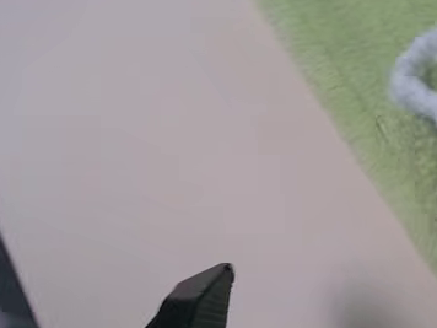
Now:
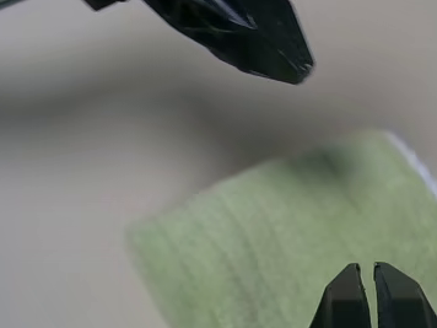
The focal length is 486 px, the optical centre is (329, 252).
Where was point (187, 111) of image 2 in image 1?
out of view
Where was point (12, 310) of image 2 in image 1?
[184, 193]
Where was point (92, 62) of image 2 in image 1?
out of view
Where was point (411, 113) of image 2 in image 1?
out of view
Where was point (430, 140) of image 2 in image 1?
out of view
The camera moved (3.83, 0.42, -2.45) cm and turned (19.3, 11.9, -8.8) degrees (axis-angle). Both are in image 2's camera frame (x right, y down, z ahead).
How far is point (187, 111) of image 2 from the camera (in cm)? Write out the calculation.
In image 1: out of view, so can't triangulate
Depth by eye ~ 26.4 cm
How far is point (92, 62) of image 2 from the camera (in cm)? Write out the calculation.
In image 1: out of view, so can't triangulate
Depth by eye ~ 28.0 cm
